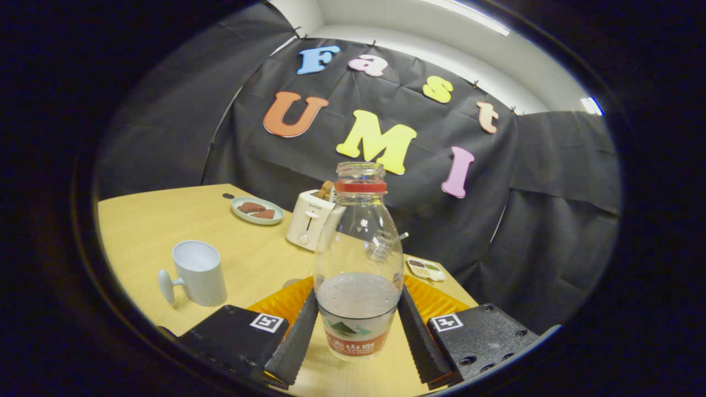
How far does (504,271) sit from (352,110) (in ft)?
4.292

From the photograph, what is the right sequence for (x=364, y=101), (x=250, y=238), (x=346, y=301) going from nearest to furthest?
(x=346, y=301) < (x=250, y=238) < (x=364, y=101)

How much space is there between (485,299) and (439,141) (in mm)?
1067

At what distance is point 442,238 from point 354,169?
911 mm

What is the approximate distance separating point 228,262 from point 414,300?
360 mm

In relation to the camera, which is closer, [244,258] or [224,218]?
[244,258]

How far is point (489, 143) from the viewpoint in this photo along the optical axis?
0.831m

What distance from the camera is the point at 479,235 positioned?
0.870 m

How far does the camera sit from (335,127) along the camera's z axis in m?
0.804

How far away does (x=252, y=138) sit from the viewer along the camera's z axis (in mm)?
770

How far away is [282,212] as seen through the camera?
0.623 m

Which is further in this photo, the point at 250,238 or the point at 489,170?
the point at 489,170

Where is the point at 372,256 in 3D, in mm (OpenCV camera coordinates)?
(8, 32, 94)

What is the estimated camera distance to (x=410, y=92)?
816mm

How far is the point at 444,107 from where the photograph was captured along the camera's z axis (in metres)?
0.832

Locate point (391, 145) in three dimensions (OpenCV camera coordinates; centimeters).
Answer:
(16.1, -33.2, 82.2)

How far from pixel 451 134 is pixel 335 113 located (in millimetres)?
636

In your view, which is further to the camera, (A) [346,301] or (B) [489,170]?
(B) [489,170]

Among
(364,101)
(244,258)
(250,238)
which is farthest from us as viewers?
(364,101)

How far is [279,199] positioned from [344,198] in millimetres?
793

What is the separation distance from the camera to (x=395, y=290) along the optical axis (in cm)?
9.9

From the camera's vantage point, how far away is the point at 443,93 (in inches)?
32.63

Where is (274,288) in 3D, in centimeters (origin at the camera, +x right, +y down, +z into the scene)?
(-15.6, 17.8, 27.8)
